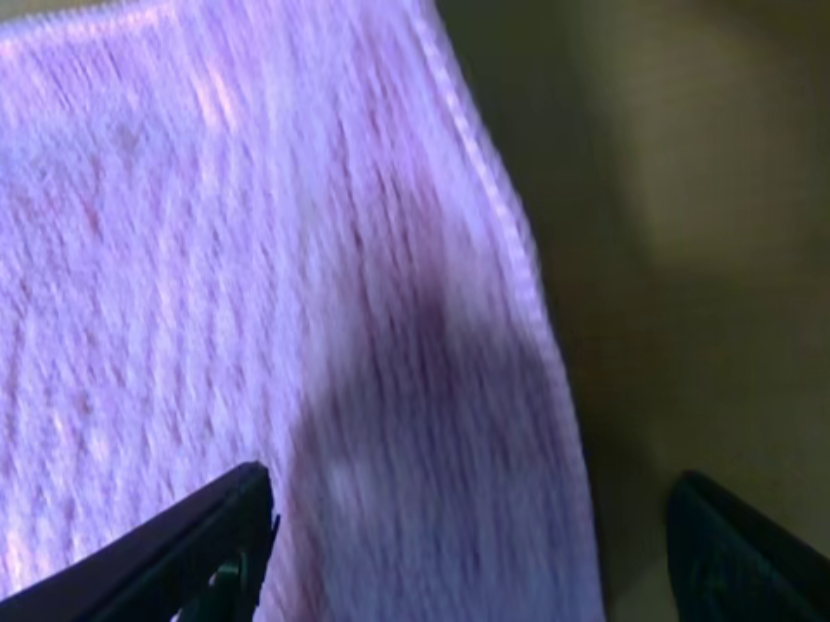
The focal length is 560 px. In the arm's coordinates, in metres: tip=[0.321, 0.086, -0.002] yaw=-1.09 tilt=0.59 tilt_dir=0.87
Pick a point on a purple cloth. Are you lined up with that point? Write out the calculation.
Purple cloth: pixel (229, 277)
Where the gripper would land: (473, 508)
Offset right in the image ≈ -0.051 m
Offset up in the image ≈ 0.042 m
Image right, in the arm's axes = (cos(yaw), sin(yaw)) = (cos(-1.09), sin(-1.09)) = (0.462, -0.887)
Image up, in the arm's axes = (-sin(yaw), cos(yaw)) = (0.887, 0.462)
Move = offset right * image right + offset up * image up = -0.051 * (0.462, -0.887) + 0.042 * (0.887, 0.462) = (0.014, 0.065) m
New position = tip + move = (0.321, 0.086) + (0.014, 0.065) = (0.335, 0.151) m
Length of the move = sqrt(0.014^2 + 0.065^2) = 0.066 m
Lined up (within 0.02 m)? 0.066 >= 0.02, so no
